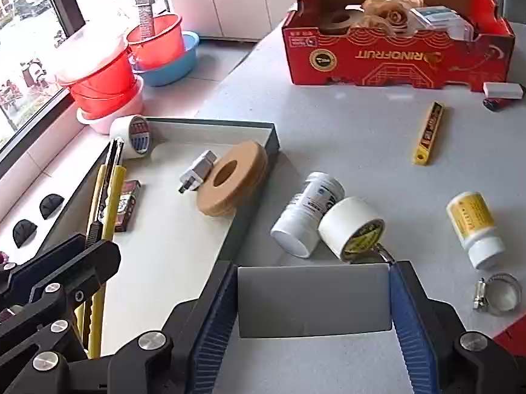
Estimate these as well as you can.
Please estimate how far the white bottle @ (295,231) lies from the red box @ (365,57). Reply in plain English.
It comes to 0.254 m.
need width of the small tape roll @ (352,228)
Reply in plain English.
Somewhere near 0.046 m.
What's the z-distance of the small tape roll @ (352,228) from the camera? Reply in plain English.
0.281 m, roughly.
